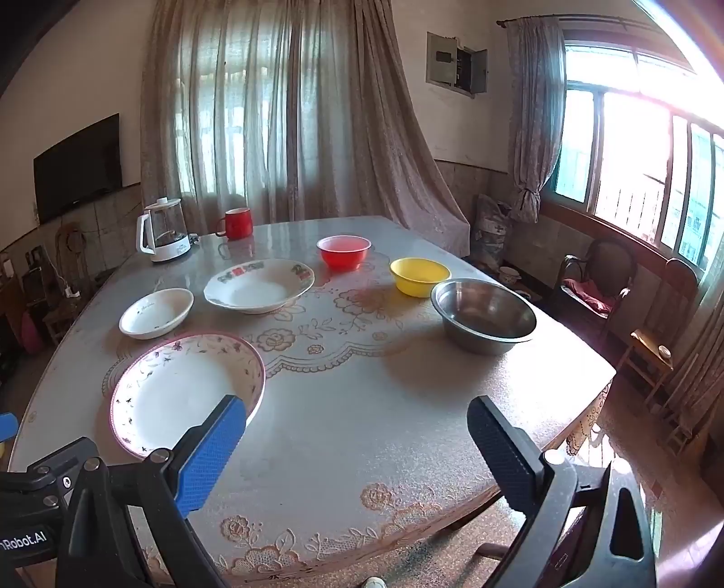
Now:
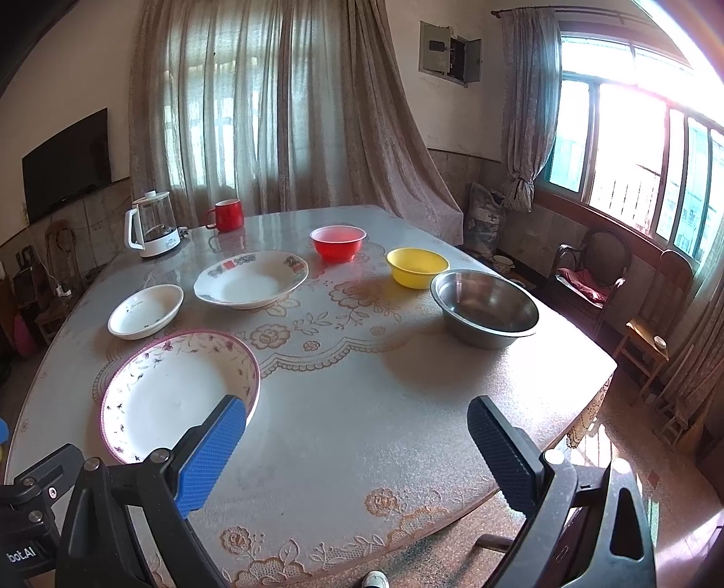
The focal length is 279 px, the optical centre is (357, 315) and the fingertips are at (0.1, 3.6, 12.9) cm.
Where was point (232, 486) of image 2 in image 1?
[235, 476]
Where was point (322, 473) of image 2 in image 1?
[321, 468]
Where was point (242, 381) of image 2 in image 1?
[248, 380]
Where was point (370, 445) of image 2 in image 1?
[368, 442]
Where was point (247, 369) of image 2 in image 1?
[253, 369]
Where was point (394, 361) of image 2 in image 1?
[395, 365]
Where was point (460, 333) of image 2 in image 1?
[459, 339]
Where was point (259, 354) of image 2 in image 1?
[265, 356]
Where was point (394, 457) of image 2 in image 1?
[390, 455]
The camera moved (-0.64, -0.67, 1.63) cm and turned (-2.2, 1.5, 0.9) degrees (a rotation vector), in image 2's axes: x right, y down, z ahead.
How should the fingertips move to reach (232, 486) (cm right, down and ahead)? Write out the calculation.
Match in image 1: (235, 476)
Lens distortion: too large to triangulate
Estimated depth: about 19.1 cm
Right of the camera: about -10.8 cm
Down from the camera: about 14.8 cm
From the fingertips = (right, down, depth) - fingertips = (-10.8, 14.8, 19.1) - (0.1, 3.6, 12.9) = (-10.9, 11.2, 6.2) cm
Between the fingers? no
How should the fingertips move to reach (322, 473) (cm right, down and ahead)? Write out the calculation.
Match in image 1: (321, 468)
Lens distortion: too large to triangulate
Estimated depth: about 21.2 cm
Right of the camera: about -3.0 cm
Down from the camera: about 13.7 cm
From the fingertips = (right, down, depth) - fingertips = (-3.0, 13.7, 21.2) - (0.1, 3.6, 12.9) = (-3.1, 10.1, 8.3) cm
Between the fingers? no
